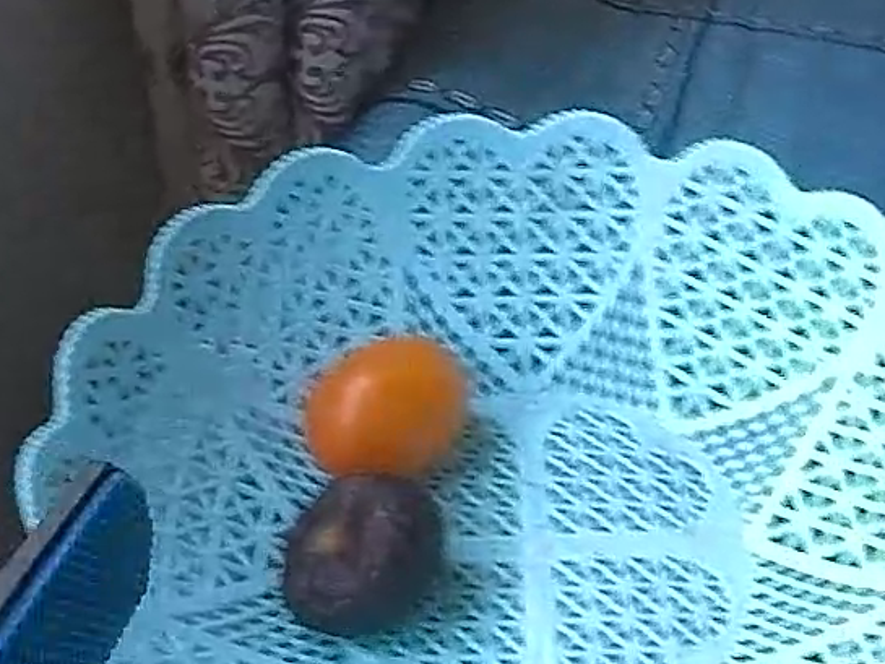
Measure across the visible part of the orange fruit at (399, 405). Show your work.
Real size ≈ 4.0 cm
Edge pixels: (304, 405), (466, 405)
Size in the image = 466 − 304 = 162 px
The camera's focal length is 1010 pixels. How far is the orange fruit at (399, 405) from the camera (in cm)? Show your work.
Depth = focal length × real size / size in the image = 1010 × 4.0 / 162 = 24.9 cm
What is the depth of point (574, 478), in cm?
25.0
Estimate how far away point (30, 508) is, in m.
0.172
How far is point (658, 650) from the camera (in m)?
0.213
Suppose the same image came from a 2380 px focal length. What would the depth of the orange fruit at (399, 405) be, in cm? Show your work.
Depth = focal length × real size / size in the image = 2380 × 4.0 / 162 = 58.8 cm
